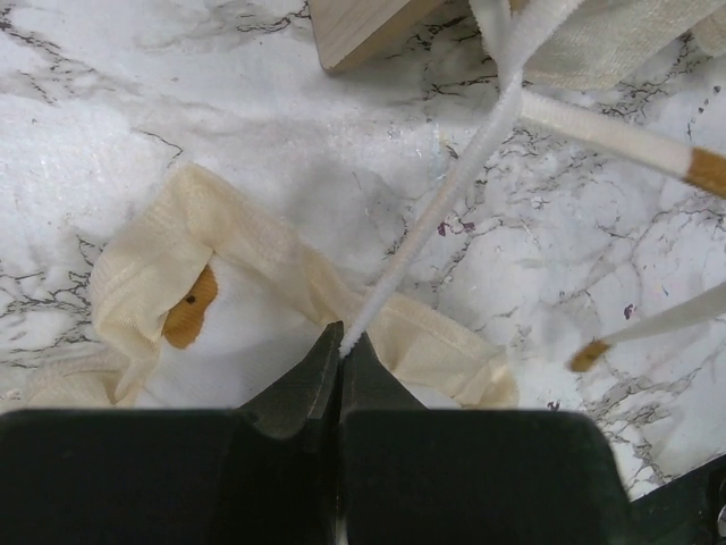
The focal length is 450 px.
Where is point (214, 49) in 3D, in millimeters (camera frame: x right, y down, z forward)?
(-57, -85, 165)

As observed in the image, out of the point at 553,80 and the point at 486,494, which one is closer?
the point at 486,494

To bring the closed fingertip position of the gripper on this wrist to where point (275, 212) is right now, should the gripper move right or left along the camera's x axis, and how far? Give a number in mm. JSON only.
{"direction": "left", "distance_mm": 31}

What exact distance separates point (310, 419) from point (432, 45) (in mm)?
185

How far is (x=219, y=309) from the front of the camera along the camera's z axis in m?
0.151

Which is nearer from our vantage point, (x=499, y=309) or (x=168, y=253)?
(x=168, y=253)

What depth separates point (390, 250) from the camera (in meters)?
0.206

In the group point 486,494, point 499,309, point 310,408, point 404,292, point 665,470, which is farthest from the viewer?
point 665,470

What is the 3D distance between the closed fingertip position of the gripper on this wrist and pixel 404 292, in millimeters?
68

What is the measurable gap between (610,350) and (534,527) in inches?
11.35

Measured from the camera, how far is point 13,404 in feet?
0.505

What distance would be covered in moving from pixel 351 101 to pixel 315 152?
0.089ft

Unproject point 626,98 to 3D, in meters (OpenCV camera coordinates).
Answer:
(0.150, -0.104, 0.254)

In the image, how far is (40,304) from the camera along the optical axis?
153mm

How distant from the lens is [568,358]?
0.263 meters

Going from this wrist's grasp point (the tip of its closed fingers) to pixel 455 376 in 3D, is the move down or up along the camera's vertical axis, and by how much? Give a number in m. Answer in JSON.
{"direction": "down", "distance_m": 0.024}

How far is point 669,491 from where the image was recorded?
1.064 ft

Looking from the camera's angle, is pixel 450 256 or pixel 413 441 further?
pixel 450 256

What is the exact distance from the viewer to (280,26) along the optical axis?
17.3 cm

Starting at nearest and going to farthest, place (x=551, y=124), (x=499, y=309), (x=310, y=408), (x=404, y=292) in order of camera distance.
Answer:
1. (x=310, y=408)
2. (x=551, y=124)
3. (x=404, y=292)
4. (x=499, y=309)

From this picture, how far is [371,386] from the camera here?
0.300 feet

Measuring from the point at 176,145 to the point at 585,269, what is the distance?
0.225 meters

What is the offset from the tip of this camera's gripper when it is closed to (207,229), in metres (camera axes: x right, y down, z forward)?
(-0.044, -0.034, -0.007)

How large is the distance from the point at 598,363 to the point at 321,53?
237 mm

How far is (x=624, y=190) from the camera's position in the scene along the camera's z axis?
0.263 meters

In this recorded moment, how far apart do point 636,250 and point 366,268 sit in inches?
7.23

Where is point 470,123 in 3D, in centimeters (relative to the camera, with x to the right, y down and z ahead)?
(5.0, -7.5, 21.4)
